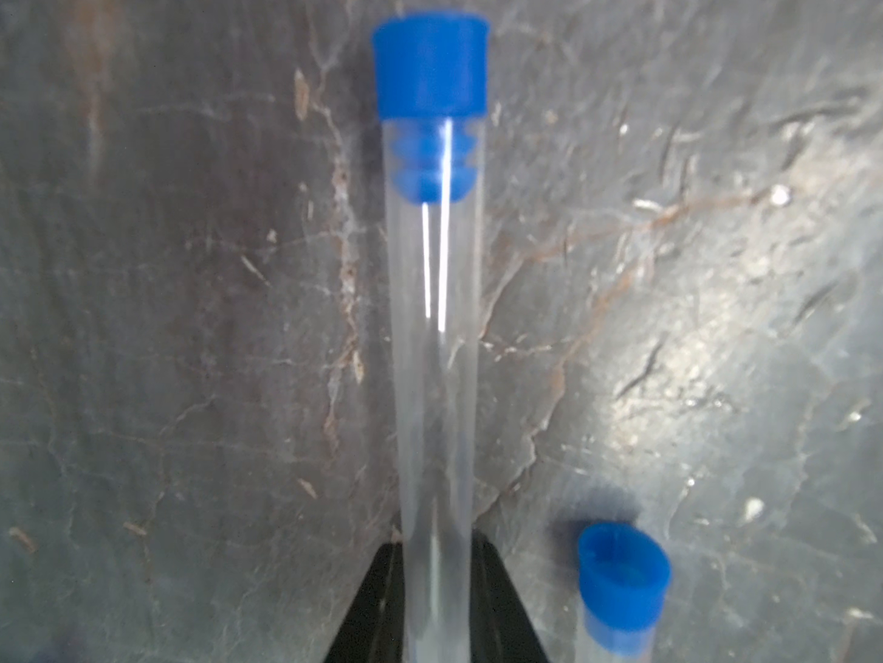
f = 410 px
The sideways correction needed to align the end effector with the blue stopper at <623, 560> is 3.7 centimetres to the right.
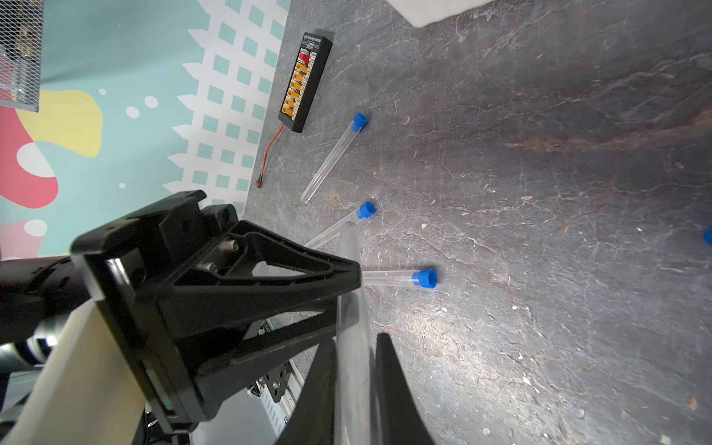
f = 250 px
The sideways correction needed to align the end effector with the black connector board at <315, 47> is 6.0 centimetres to the left.
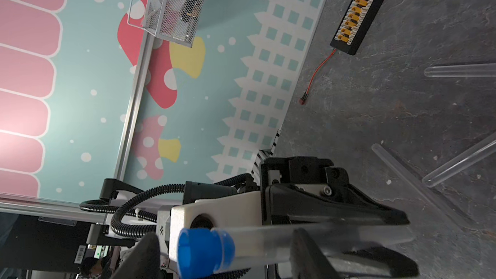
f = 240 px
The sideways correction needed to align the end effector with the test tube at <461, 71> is 30.5 centimetres to the right.
